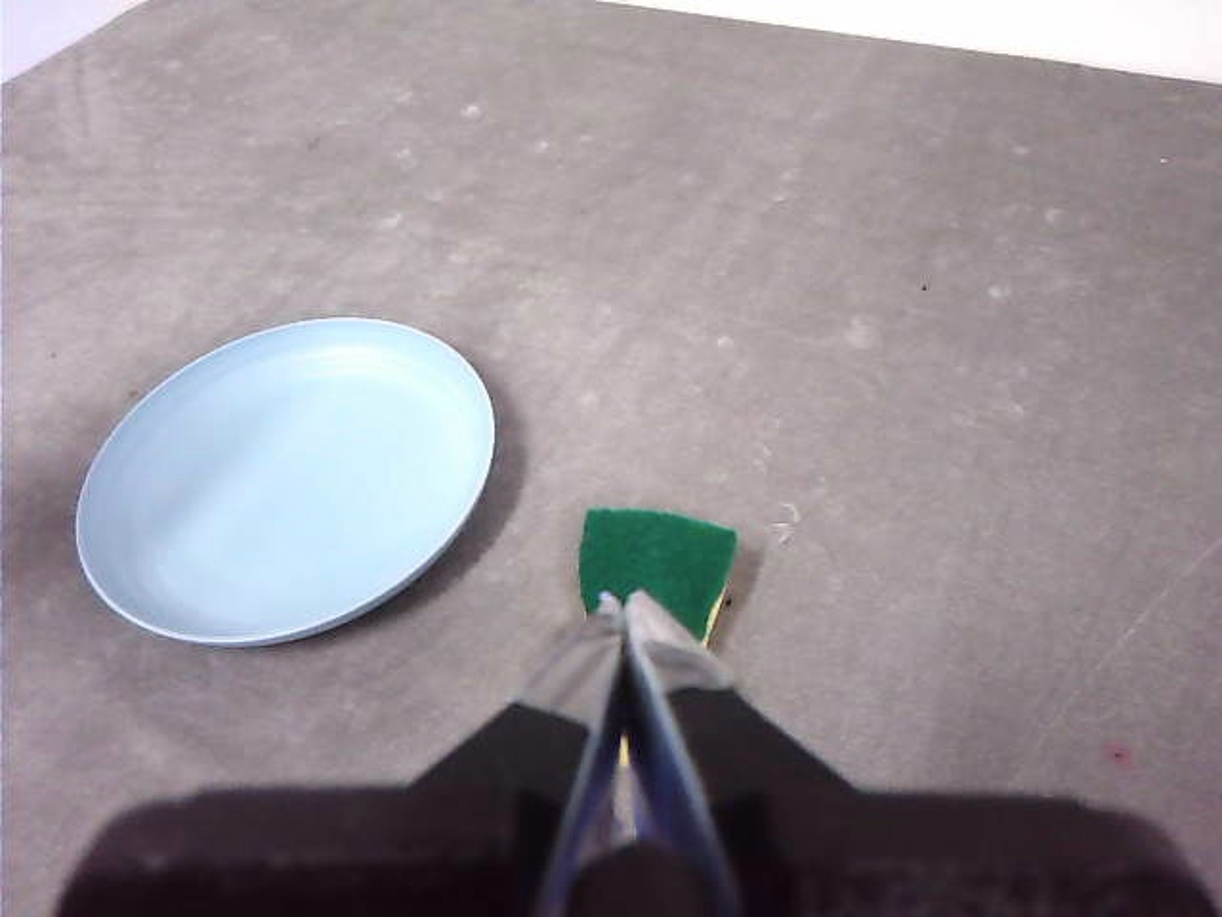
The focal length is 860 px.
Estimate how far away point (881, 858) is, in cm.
5.4
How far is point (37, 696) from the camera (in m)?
0.379
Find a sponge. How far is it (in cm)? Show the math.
Location: (669, 554)
Edge pixels: (581, 548), (725, 587)
Size in the image = sqrt((725 - 581)^2 + (587 - 548)^2) = 149 px
Actual size ≈ 6.4 cm
Distance from the camera = focal length * actual size / size in the image = 860 * 6.4 / 149 = 36.9 cm
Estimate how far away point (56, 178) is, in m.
0.649
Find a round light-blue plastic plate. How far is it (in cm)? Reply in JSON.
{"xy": [291, 478], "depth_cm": 43.9}
